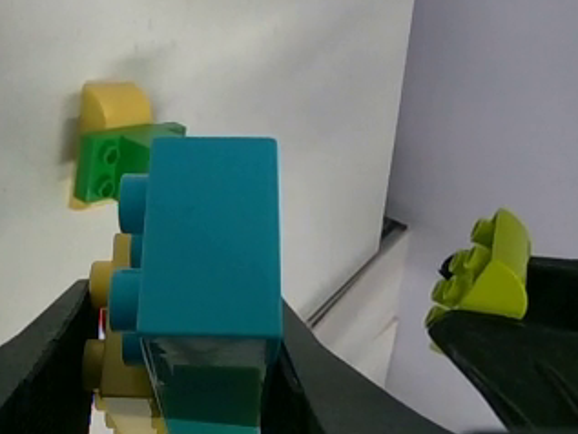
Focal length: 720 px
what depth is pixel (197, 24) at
Close to 37.4 cm.
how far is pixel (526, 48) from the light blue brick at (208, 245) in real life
Straight line: 55.9 cm.
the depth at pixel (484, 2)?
Around 60.1 cm.
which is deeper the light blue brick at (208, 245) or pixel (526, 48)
My answer is pixel (526, 48).
